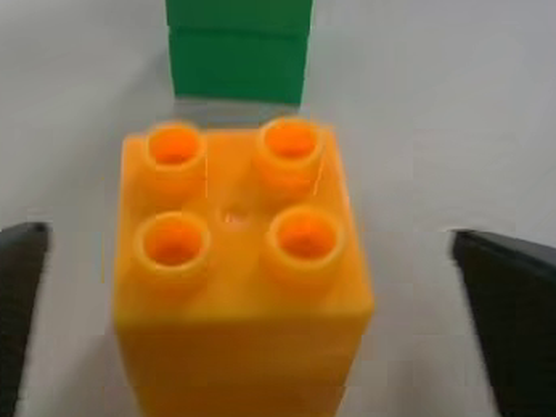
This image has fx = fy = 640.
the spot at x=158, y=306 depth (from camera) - 78 mm.
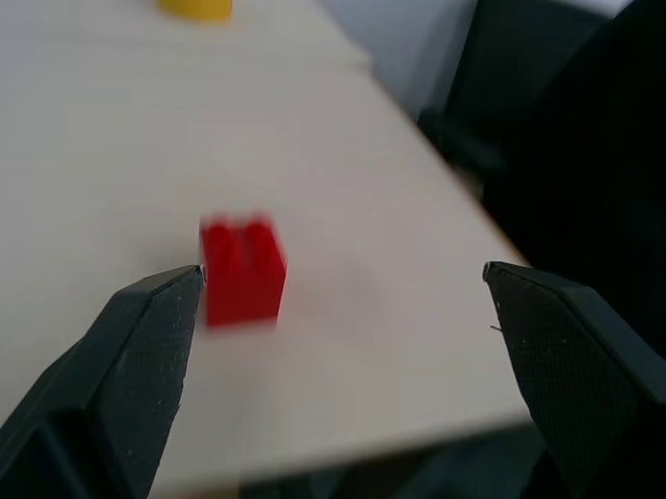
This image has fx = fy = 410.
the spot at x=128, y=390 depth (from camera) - 63 mm.
